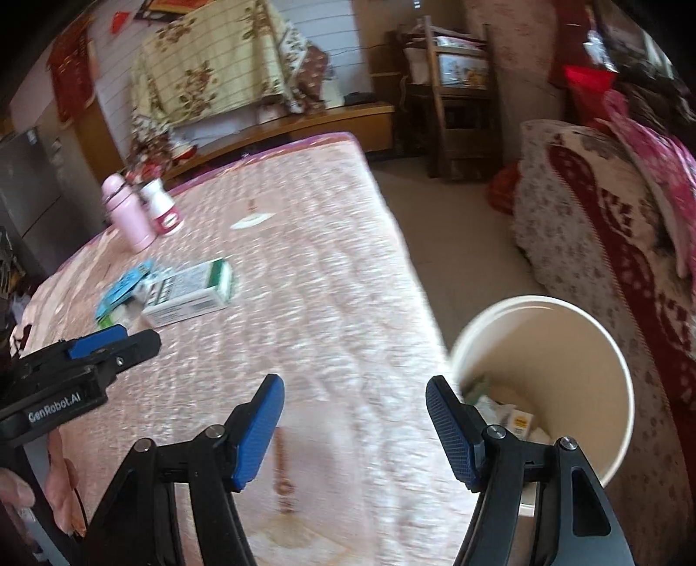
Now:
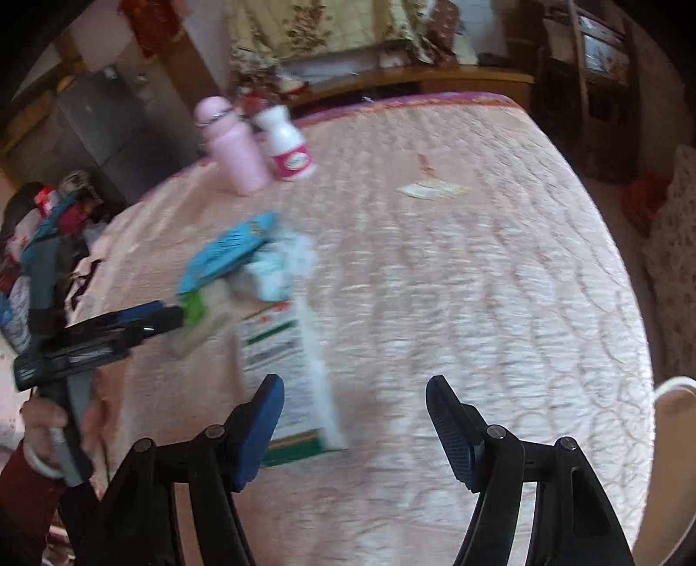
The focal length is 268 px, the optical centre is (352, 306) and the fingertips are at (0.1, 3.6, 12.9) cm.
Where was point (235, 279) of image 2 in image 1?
[129, 300]
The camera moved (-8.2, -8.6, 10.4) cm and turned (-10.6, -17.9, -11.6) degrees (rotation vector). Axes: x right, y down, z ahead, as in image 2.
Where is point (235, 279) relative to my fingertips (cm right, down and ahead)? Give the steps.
Same point in image 1: (129, 300)
Lens distortion: too large to triangulate
Depth ~ 20.7 cm
Right of the camera ~ -9.7 cm
Down from the camera ~ -2.3 cm
From the fingertips = (right, down, depth) - fingertips = (-9.7, -2.3, 20.7) - (0.1, 3.6, 12.9) = (-9.8, -5.9, 7.8) cm
Between the fingers? no
